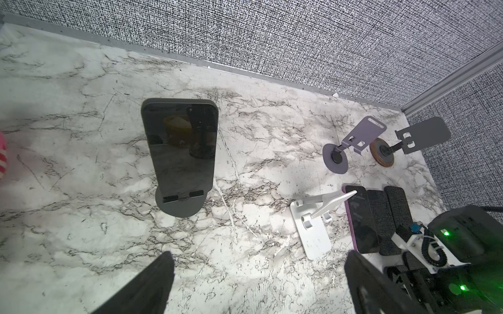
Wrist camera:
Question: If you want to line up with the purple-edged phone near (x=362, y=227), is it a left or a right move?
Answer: right

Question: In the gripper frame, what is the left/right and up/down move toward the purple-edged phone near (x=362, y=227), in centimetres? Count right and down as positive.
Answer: (24.6, 22.7)

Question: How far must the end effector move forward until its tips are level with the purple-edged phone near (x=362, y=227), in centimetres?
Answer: 23.9

